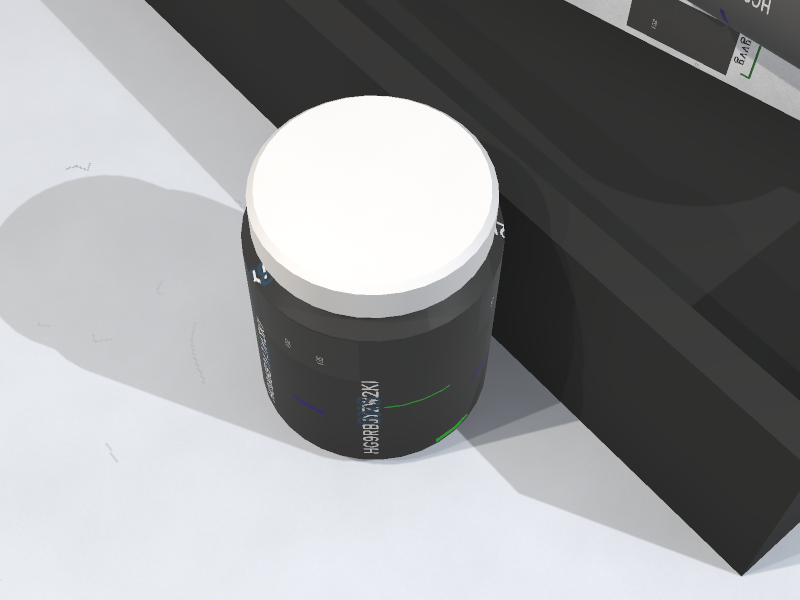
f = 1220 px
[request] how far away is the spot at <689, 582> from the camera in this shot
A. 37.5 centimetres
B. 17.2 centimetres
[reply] A
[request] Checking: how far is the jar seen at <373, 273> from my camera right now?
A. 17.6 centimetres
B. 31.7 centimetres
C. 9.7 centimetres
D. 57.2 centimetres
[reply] B
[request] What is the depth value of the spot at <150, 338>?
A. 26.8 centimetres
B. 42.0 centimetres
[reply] B
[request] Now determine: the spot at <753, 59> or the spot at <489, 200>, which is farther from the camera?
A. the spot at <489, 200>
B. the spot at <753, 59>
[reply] B
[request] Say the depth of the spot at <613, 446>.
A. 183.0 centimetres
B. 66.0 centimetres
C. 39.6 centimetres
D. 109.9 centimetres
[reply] C
